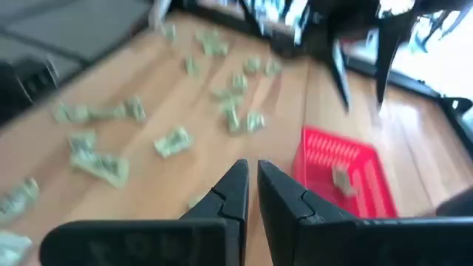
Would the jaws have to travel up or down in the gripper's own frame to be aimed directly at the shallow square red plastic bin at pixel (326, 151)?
Down
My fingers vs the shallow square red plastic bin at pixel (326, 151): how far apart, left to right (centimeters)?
Right: 12.1 cm
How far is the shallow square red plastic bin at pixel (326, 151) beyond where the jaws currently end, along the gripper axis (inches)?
8.7 in
